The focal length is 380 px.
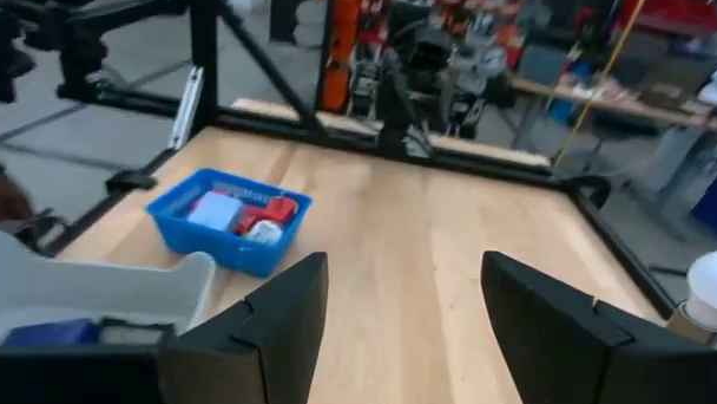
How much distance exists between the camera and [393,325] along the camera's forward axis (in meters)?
0.397

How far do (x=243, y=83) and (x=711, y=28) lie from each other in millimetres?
4827

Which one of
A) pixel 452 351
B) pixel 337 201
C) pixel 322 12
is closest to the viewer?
pixel 452 351

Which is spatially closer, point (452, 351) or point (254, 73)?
point (452, 351)

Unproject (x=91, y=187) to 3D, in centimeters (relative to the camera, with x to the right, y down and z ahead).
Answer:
(-129.6, -7.1, 186.6)

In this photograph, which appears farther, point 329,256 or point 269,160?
point 269,160

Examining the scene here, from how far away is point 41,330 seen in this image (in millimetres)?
303

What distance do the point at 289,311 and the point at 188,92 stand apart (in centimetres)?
68.7

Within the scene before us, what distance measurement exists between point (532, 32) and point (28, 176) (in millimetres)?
2638

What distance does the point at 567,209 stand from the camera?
68.7cm

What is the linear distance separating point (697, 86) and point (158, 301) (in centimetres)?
307.3

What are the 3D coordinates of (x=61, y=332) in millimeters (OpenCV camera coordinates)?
(-232, 102, 302)

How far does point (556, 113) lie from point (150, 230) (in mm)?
4069

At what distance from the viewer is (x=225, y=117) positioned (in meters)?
0.744

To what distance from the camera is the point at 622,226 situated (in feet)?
7.890

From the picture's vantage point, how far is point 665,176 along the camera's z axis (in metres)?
2.675

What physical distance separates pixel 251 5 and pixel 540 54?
13.213 feet

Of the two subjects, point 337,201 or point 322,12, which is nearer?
point 337,201

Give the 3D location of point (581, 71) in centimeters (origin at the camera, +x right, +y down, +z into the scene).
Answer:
(158.8, -92.5, 263.8)

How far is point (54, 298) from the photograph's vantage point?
0.342 metres

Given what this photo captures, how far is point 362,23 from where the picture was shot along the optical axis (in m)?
2.399

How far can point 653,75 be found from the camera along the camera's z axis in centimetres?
236.1

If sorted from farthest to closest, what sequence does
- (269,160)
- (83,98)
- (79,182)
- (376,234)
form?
(79,182)
(83,98)
(269,160)
(376,234)
